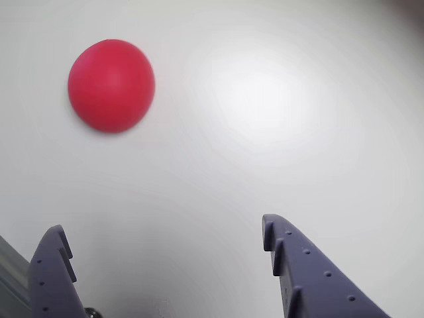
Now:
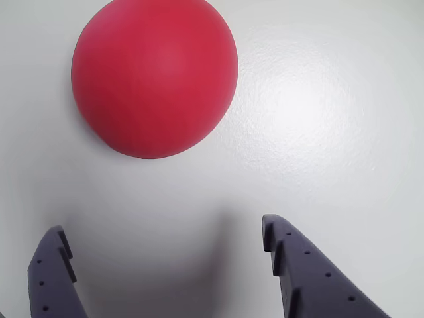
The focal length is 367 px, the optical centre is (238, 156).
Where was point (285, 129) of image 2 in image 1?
[196, 107]
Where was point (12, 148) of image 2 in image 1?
[36, 147]
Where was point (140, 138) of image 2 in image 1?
[109, 120]
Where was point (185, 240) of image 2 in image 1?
[147, 184]
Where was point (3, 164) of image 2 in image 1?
[31, 159]
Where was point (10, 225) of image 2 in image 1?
[39, 198]
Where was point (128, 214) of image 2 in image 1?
[112, 173]
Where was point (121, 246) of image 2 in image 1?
[110, 194]
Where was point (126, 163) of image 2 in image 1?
[107, 142]
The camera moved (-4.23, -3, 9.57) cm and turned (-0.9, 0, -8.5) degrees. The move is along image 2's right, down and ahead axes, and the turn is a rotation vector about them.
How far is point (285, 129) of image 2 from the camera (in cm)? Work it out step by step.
Match in image 1: (196, 107)
Lens distortion: small
With the camera's turn undone = (196, 107) rotated by (0.9, 0, 8.5) degrees = (204, 95)
Shift in x = 204 − 285 = -81 px
Pixels from centre = 204 − 238 = -34 px
Depth = (focal length × move right − pixels from centre × move ahead) / shift = (367 × (-4.23) − (-34) × 9.57) / (-81) = (-1552.41 − (-325.38)) / (-81) = -1227.03 / (-81) = 15.1 cm
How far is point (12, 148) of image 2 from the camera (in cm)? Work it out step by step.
Match in image 1: (36, 147)
Lens distortion: too large to triangulate
Estimated depth ≈ 14.6 cm
